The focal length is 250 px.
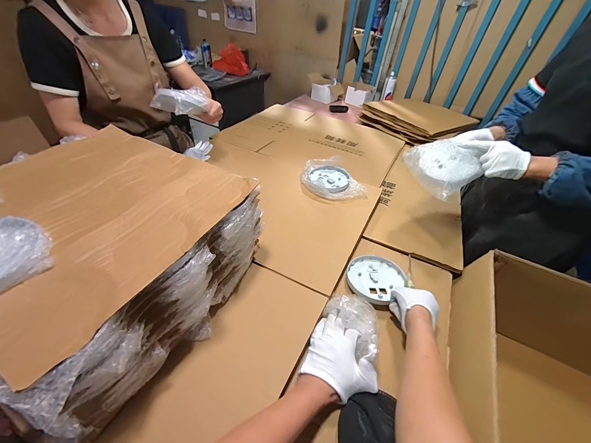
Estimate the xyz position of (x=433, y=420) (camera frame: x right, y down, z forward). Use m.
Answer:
(0.150, 0.216, 0.272)

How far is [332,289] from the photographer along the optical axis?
1.839 ft

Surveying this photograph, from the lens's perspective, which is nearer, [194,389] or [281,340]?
[194,389]

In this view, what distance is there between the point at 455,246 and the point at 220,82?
158.5 centimetres

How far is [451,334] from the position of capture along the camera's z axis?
533 millimetres

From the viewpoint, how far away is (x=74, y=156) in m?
0.514

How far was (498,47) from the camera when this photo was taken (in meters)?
1.210

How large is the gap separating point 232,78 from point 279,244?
1440mm

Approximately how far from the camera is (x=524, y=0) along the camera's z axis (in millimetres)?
1083

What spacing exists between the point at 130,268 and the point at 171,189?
0.565ft

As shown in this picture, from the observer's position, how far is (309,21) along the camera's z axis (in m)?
1.509

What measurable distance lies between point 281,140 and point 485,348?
3.078 ft

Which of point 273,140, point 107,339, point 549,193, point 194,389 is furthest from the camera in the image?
point 273,140

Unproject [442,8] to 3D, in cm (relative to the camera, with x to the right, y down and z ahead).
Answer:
(71.1, -103.4, 121.5)

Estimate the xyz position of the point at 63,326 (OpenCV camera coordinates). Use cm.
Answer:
(-26.3, 11.9, 28.5)

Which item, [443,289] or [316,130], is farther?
[316,130]

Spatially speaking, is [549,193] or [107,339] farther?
[549,193]

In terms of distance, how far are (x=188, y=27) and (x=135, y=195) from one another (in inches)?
78.68

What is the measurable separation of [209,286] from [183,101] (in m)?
0.509

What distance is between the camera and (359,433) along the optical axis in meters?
0.361

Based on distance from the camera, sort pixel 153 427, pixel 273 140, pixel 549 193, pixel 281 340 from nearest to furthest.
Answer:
pixel 153 427 < pixel 281 340 < pixel 549 193 < pixel 273 140

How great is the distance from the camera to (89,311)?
0.294 meters

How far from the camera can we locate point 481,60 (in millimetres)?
1266
